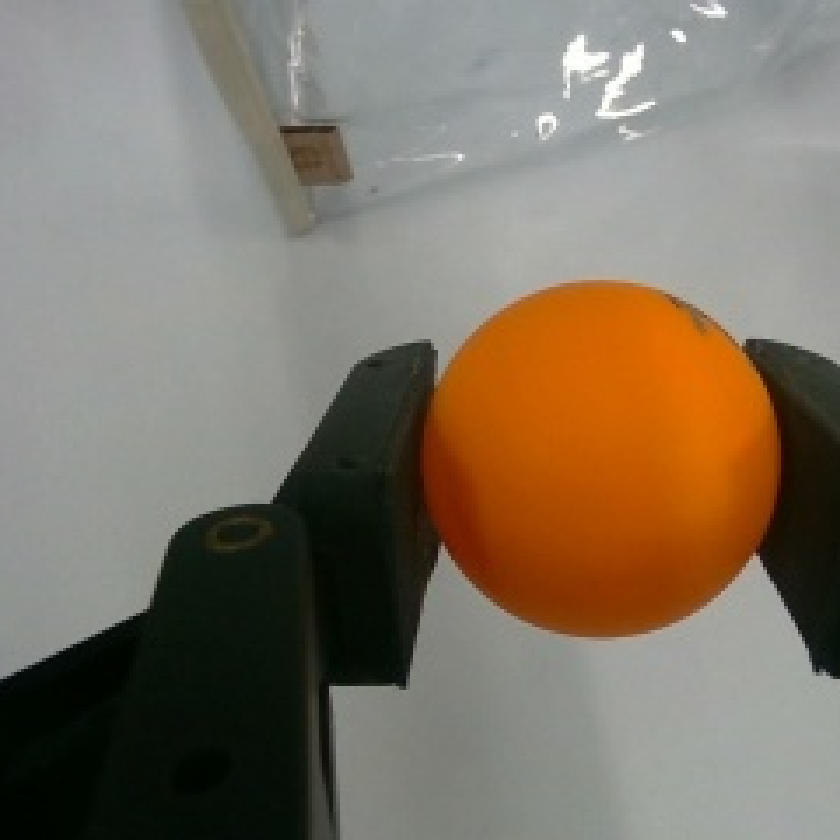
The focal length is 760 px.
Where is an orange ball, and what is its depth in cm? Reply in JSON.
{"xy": [603, 453], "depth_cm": 8.3}
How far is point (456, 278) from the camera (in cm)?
28.0
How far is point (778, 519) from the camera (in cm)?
9.5
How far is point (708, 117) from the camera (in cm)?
28.0
